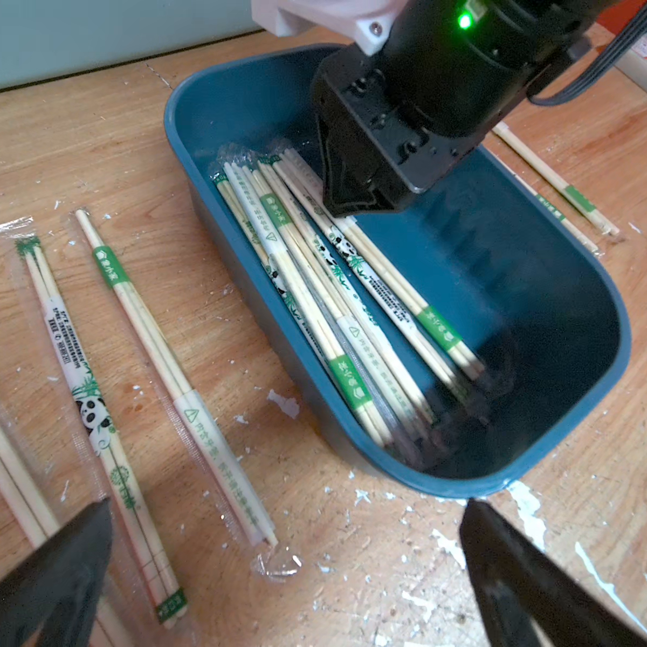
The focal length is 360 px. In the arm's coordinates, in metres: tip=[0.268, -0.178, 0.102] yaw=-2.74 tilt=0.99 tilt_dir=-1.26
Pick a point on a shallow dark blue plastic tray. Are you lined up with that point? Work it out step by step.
Shallow dark blue plastic tray: pixel (484, 252)
Where the gripper would land if lowered straight down: (259, 524)
Gap right in the image ≈ 0.139 m
Gap up in the image ≈ 0.142 m
Image right, in the arm's axes = (cos(yaw), sin(yaw)) = (cos(-2.74), sin(-2.74)) = (-0.920, -0.391)
Image up, in the arm's axes = (-sin(yaw), cos(yaw)) = (0.391, -0.920)
Move = gap right * image right + gap up * image up = 0.139 * (-0.920, -0.391) + 0.142 * (0.391, -0.920) = (-0.072, -0.185) m
Goal = tip + move = (0.268, -0.178) + (-0.072, -0.185) = (0.196, -0.363) m
Length of the move = sqrt((-0.072)^2 + (-0.185)^2) = 0.199 m
Lined up (within 0.02 m)? 0.199 >= 0.02, so no
